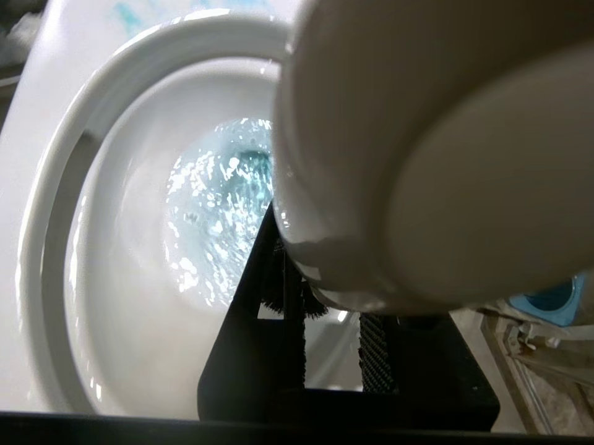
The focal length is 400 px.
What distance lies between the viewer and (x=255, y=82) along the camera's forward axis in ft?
1.355

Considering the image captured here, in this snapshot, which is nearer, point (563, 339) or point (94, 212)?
point (94, 212)

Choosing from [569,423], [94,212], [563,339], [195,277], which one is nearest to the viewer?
[94,212]

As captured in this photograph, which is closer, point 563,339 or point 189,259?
point 189,259

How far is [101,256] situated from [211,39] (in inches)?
9.11

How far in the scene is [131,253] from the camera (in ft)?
1.362

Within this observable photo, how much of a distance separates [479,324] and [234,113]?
0.595m

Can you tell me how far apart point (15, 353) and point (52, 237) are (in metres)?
0.096

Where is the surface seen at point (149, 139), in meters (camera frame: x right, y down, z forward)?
(-0.155, -0.087, 0.413)

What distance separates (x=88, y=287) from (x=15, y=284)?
76 millimetres

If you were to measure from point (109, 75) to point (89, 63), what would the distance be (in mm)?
16

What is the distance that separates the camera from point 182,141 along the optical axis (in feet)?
1.447

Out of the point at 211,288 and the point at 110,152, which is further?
the point at 211,288

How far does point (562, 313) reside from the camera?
0.580m

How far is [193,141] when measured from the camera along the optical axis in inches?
17.69

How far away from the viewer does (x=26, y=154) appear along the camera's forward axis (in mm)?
305

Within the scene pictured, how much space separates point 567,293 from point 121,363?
59.9 centimetres

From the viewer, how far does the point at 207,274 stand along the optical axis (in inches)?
18.08

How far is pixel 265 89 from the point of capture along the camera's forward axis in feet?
1.376

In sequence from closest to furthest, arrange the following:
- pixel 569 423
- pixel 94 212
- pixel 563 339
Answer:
pixel 94 212, pixel 563 339, pixel 569 423

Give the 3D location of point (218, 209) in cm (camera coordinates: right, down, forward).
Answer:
(-9.7, -1.7, 48.9)

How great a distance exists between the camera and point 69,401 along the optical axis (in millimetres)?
310

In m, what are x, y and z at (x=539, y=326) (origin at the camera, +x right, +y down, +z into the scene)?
(0.387, 0.165, 0.641)
